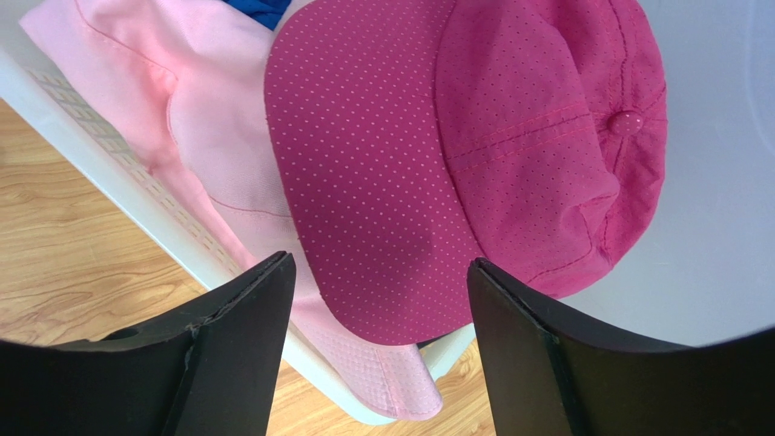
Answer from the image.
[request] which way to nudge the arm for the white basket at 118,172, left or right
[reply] left
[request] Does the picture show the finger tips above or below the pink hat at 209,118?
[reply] below
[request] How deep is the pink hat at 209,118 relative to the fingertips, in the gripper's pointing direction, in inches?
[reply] approximately 2.3 in
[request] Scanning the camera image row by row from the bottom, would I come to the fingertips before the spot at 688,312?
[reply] no
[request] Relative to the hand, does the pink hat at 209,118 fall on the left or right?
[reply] left
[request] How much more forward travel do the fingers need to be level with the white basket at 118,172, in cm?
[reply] approximately 5.4 cm
